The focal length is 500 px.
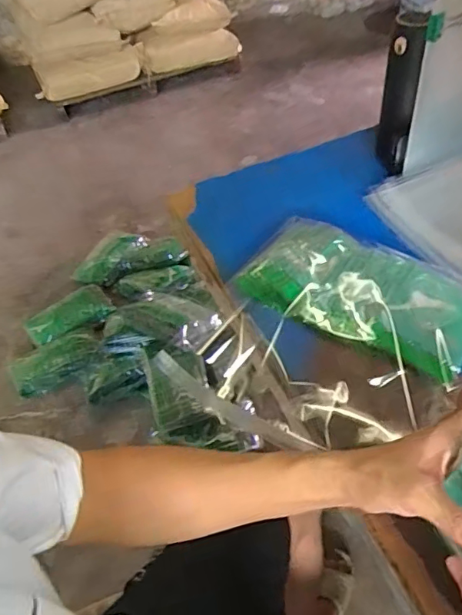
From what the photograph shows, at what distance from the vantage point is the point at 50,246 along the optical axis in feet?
6.792

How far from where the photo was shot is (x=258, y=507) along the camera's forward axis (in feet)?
1.472

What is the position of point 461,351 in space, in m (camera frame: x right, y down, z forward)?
(0.260, 0.049, 0.567)

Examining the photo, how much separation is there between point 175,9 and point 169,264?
160.6 cm

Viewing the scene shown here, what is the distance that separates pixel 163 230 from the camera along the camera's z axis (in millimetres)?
2072

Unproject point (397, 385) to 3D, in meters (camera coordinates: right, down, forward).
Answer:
(0.192, 0.089, 0.586)

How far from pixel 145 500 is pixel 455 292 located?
0.424 m

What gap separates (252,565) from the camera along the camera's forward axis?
0.699 metres

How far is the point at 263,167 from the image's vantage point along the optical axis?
87.3cm

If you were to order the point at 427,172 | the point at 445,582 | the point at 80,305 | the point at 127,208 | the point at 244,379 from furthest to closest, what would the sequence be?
the point at 127,208, the point at 80,305, the point at 427,172, the point at 244,379, the point at 445,582

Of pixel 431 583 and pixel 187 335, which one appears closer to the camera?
pixel 431 583

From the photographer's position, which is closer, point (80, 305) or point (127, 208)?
point (80, 305)

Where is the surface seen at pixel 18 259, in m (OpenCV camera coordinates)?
(-0.860, -0.198, 2.053)

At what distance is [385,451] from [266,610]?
1.306 ft

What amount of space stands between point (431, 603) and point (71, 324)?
1.403m

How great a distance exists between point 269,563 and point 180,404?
637mm

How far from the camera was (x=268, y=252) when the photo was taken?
2.290 feet

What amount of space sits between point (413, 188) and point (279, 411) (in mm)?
448

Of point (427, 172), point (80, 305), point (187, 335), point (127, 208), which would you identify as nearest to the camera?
point (427, 172)

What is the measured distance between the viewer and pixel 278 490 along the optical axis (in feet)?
1.433

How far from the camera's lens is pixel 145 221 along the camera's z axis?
81.58 inches

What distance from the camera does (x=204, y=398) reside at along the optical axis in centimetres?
55.5

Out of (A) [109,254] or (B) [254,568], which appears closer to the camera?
(B) [254,568]
